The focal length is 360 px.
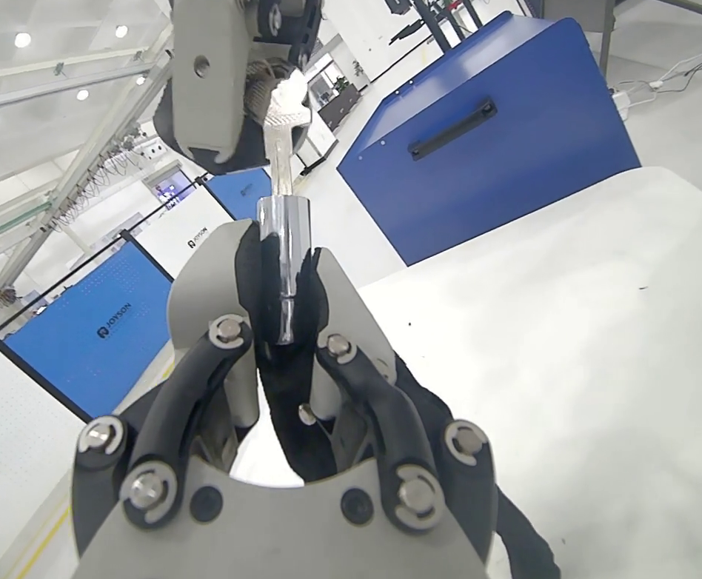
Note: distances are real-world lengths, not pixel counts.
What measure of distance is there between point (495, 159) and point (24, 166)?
6318mm

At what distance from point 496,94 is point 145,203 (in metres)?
6.29

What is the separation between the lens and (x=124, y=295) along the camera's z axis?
2.86 meters

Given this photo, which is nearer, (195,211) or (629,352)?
(629,352)

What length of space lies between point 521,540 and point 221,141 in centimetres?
31.9

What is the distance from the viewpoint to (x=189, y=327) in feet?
0.28

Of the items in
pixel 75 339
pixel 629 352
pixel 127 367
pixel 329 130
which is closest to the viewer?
pixel 629 352

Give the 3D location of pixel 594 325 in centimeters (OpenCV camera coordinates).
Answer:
(23.5, 3.4, 38.5)

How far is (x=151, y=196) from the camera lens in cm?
552.5

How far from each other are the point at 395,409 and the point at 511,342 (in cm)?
38.7

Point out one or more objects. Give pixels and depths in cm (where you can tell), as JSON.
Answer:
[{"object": "chrome lock cylinder", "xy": [286, 258], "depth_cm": 11.3}, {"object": "silver key", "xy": [286, 134], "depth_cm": 11.8}, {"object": "black cable", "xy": [530, 556]}]

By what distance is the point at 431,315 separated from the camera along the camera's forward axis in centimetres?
54.4

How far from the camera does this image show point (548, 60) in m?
0.51

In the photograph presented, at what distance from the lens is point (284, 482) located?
41.1cm

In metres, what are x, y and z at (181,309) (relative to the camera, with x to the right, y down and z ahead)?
(-0.044, 0.006, 0.088)

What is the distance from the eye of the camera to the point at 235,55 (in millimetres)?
95

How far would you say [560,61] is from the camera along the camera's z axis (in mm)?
507

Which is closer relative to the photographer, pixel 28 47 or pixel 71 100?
pixel 28 47
